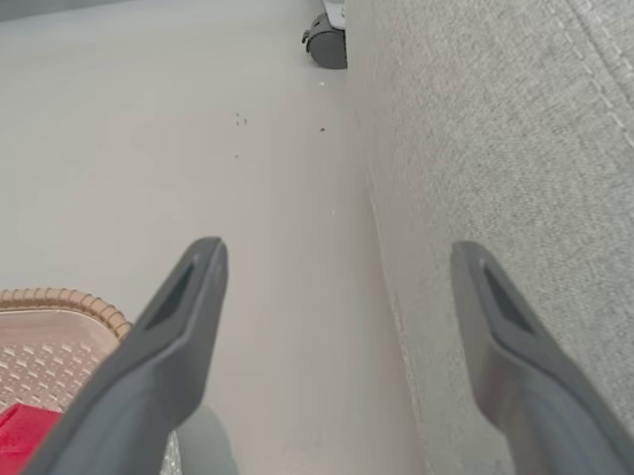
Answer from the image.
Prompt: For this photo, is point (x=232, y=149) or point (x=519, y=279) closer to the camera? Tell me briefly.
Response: Closer: point (x=519, y=279)

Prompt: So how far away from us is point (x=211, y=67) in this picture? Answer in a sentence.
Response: The camera is 25.2 in from point (x=211, y=67).

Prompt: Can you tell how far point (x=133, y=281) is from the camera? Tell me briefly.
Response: Around 19.4 in.

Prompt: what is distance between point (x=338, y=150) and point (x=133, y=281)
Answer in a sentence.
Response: My estimate is 9.0 in.

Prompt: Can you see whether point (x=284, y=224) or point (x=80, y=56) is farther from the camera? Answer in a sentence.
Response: Point (x=80, y=56) is further.

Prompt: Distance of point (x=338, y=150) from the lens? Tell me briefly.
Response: 22.0 in.

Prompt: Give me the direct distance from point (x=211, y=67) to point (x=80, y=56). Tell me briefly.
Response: About 6.6 in apart.

